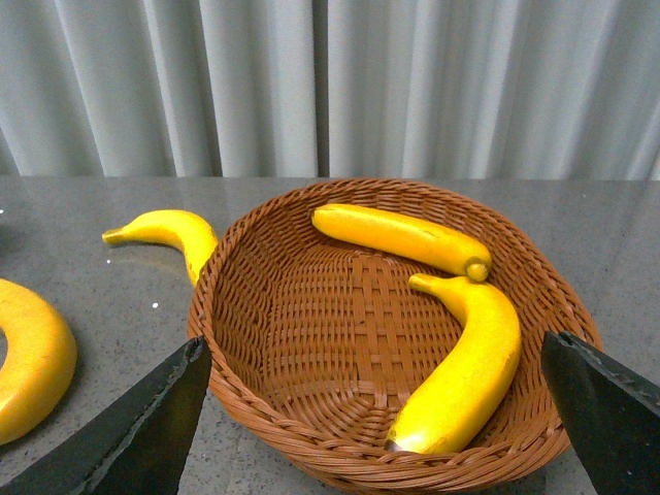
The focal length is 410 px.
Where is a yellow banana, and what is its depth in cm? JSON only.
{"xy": [418, 239], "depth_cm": 37.3}
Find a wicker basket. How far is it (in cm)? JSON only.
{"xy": [312, 322], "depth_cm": 32.5}
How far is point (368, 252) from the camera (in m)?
0.414
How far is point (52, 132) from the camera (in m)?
0.648
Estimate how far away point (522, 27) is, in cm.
53.4
